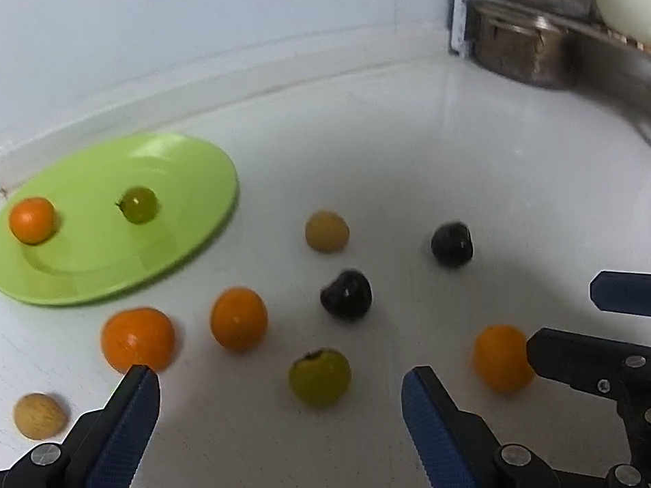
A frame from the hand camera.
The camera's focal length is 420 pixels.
Q: The steel pot at pixel column 525, row 48 would end up on which side, right or left, if the picture were turned through 180°?
A: left
Q: Assuming x increases rightward, does the steel pot at pixel column 525, row 48 have a smaller x-coordinate than the image's centre pixel?
A: no
Q: Would nudging the camera rightward bring the green plate at pixel column 97, row 254 closer to the middle of the view?
A: no
